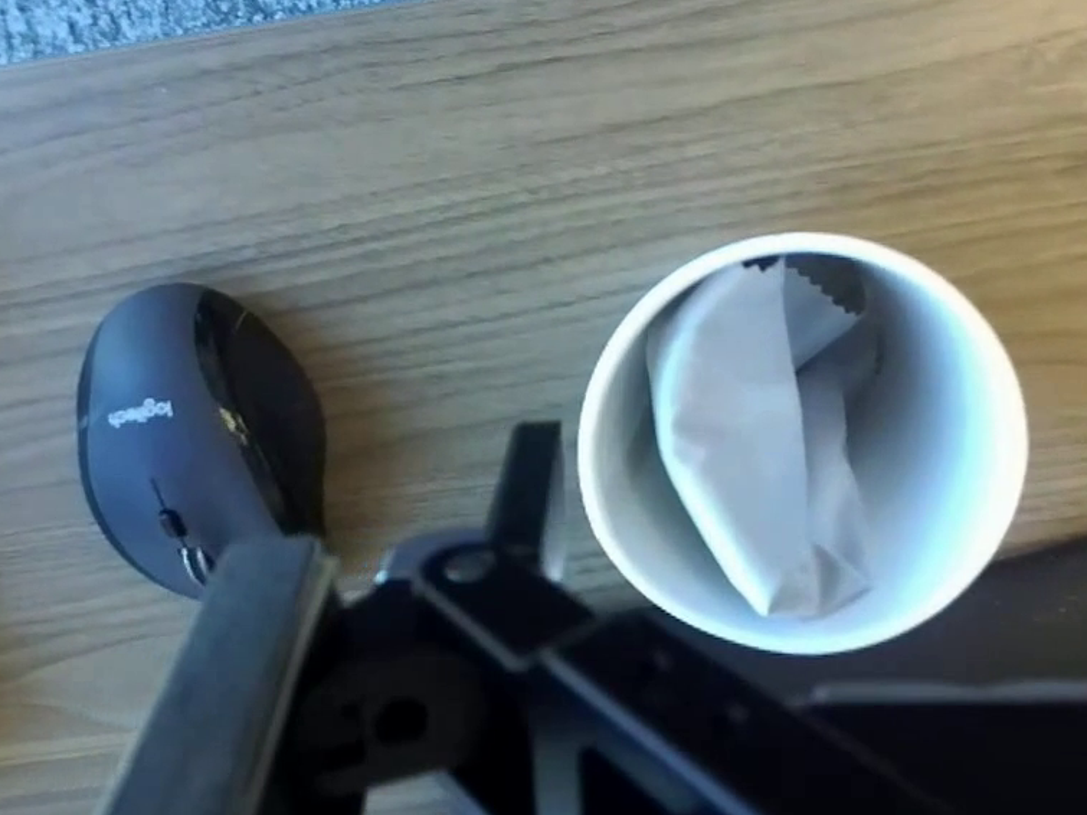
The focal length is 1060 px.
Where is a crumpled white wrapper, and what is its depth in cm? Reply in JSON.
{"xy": [737, 434], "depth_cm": 22.5}
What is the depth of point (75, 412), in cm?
31.2
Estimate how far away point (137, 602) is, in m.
0.355
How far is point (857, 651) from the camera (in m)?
0.323
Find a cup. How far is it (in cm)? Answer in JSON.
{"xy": [955, 451], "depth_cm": 23.5}
